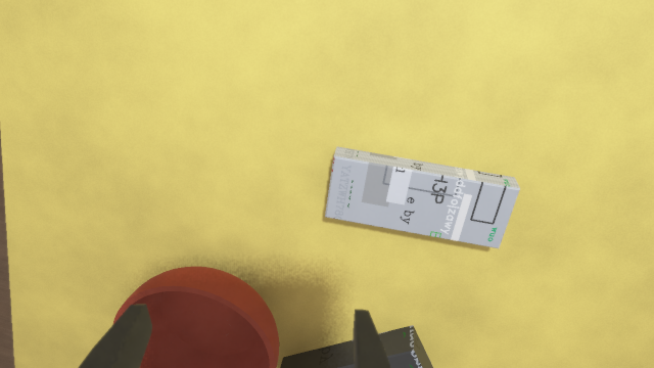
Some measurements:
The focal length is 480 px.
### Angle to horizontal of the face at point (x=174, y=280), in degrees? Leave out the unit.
88

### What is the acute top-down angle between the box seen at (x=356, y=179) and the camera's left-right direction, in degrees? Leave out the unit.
7

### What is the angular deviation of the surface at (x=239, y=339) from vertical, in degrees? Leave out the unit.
90

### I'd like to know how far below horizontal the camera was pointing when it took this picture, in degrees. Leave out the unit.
62

